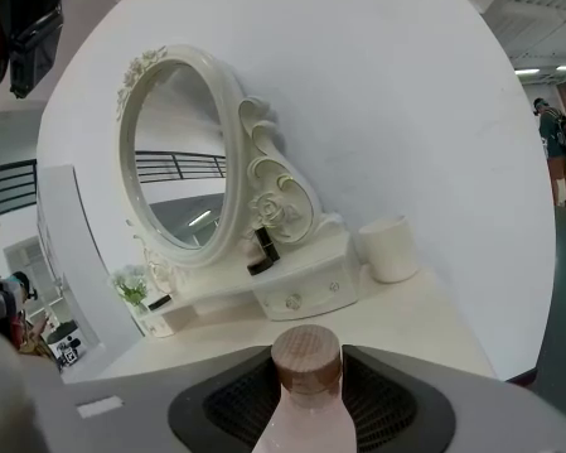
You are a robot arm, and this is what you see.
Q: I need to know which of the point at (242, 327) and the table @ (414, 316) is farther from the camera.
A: point at (242, 327)
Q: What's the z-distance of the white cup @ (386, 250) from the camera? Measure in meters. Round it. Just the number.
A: 0.26
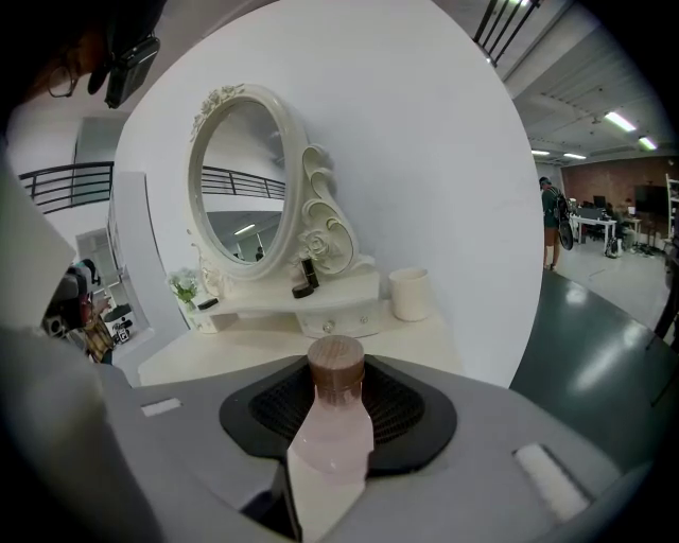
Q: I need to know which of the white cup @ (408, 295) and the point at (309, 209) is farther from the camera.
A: point at (309, 209)
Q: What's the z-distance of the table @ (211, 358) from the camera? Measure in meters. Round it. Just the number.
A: 0.34
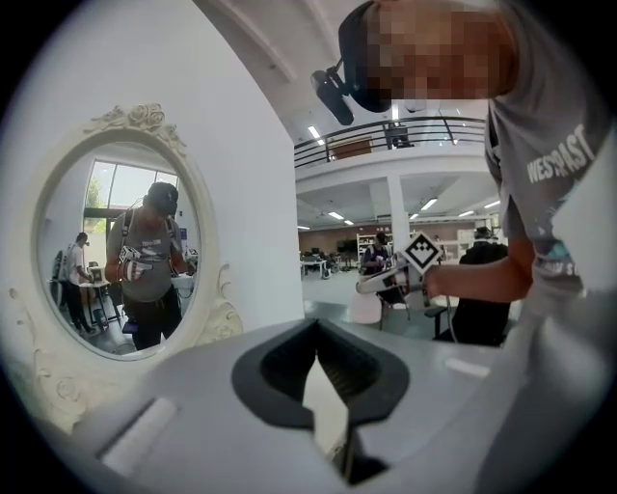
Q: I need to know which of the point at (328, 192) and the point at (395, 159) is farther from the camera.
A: point at (328, 192)
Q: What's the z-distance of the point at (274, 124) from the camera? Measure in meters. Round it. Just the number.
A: 0.78
